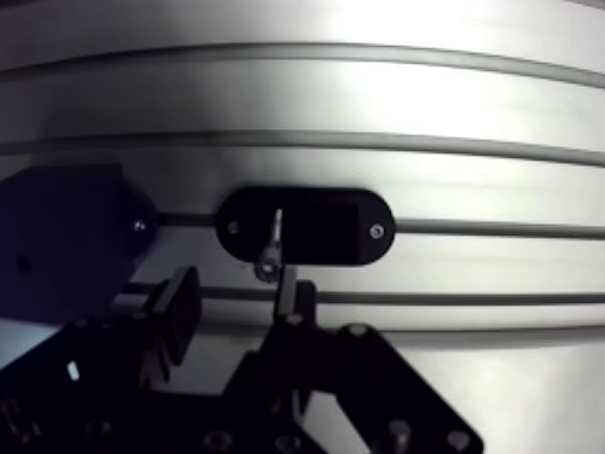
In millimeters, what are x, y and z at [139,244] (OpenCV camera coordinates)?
(-100, 10, 273)

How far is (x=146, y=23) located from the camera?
235mm

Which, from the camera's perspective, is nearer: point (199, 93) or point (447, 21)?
point (447, 21)

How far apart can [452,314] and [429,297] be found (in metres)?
0.020

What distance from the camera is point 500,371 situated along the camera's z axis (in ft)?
0.955

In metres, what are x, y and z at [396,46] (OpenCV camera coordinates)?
(0.051, -0.099, 0.236)

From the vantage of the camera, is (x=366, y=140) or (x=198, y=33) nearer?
(x=198, y=33)

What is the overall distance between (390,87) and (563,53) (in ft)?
0.353

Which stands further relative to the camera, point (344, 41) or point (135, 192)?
point (135, 192)

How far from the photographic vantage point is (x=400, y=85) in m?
0.241

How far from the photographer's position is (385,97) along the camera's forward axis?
0.244 m

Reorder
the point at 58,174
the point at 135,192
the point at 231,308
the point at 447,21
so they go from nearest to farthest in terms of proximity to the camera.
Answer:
the point at 447,21
the point at 58,174
the point at 135,192
the point at 231,308

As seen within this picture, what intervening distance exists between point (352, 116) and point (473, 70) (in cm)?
7.4

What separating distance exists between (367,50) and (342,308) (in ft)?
0.521

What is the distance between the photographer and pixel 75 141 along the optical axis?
267 millimetres

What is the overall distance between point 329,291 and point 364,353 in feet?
0.576

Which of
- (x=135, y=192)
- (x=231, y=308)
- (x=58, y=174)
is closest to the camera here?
(x=58, y=174)

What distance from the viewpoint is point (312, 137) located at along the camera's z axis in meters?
0.261

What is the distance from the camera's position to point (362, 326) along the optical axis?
0.129 m

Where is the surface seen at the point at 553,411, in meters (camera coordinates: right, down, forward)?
(0.196, 0.144, 0.303)

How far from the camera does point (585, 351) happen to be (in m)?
0.282

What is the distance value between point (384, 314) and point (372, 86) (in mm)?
144

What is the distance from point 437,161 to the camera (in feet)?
0.835
